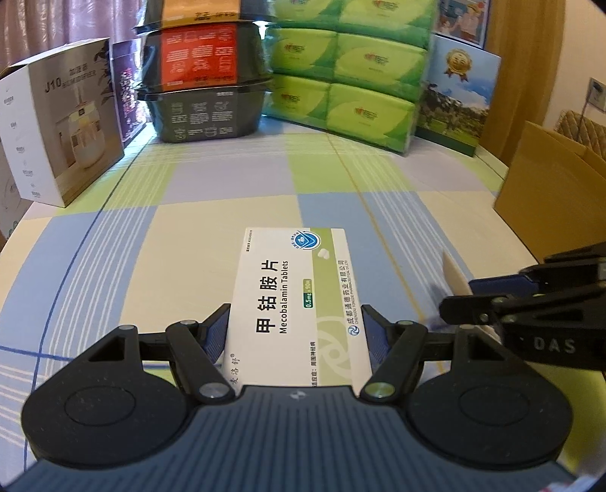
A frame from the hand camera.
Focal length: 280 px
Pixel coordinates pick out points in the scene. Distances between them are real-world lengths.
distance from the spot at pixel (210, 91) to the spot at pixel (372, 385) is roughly 37 centimeters
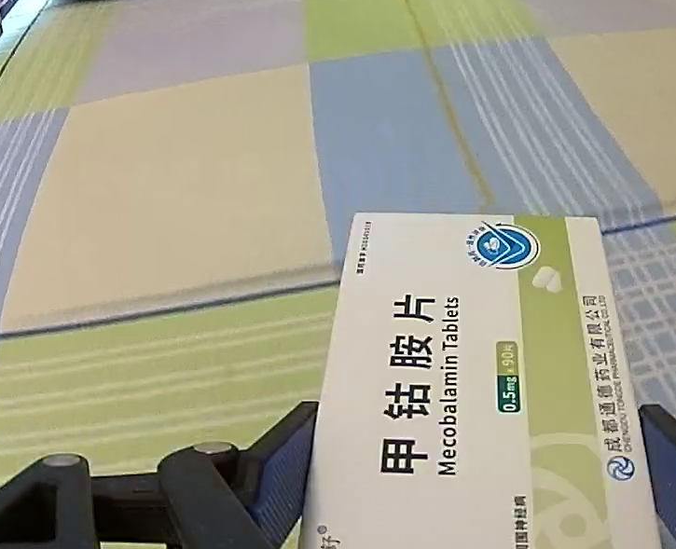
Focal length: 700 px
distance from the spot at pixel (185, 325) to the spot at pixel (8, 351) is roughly 8 centimeters
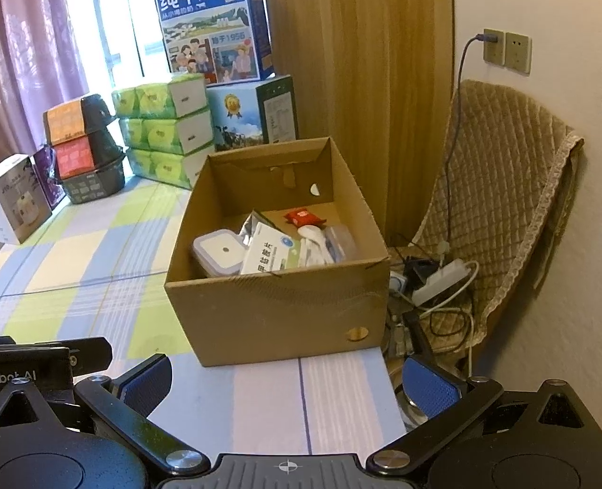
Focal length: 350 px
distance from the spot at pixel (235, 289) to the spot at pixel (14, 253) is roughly 70 centimeters
